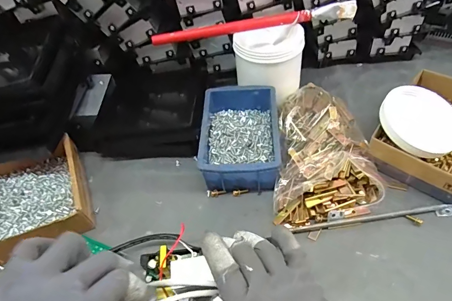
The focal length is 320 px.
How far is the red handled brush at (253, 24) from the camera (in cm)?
43.3
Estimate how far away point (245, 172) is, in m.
0.387
